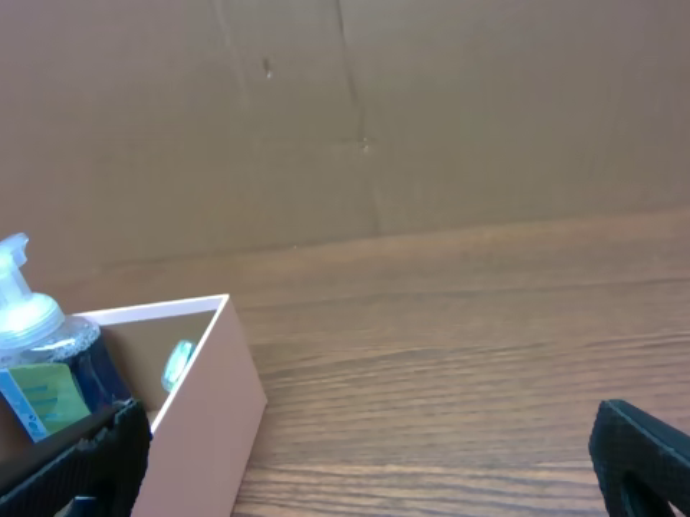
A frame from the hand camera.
[INFO] depth to the surface at (306, 62): 56 cm
[INFO] distance camera to the surface at (410, 362): 39 cm
[INFO] 3D dist the surface at (410, 362) to the surface at (306, 62): 38 cm
[INFO] greater camera distance (the surface at (634, 458), the surface at (150, 39)): the surface at (150, 39)
[INFO] closer to camera (the surface at (541, 39) vs the surface at (385, 441)): the surface at (385, 441)
